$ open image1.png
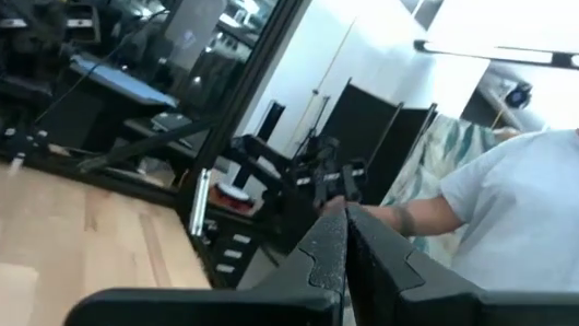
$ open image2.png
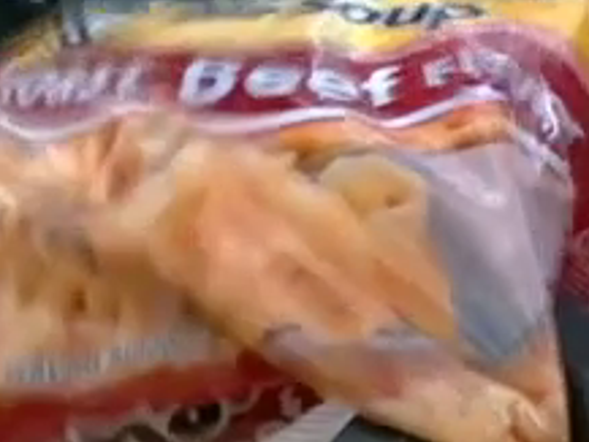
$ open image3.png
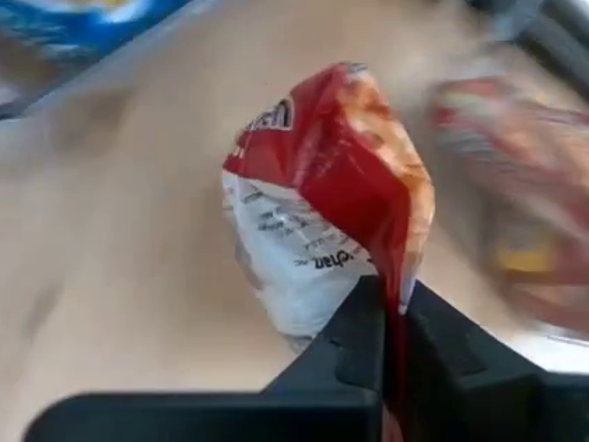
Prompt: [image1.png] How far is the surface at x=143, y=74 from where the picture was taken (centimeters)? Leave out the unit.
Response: 150.5

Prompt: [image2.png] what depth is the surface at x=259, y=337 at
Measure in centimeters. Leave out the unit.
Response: 8.7

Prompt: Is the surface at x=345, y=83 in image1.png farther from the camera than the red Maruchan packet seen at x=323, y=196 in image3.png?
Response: Yes

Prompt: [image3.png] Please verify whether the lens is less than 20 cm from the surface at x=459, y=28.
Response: No

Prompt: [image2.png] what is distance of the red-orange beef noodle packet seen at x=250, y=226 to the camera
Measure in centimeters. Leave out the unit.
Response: 9.1

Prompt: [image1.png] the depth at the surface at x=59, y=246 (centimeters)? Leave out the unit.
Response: 48.7

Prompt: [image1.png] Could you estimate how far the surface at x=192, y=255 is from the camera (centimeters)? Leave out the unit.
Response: 65.4

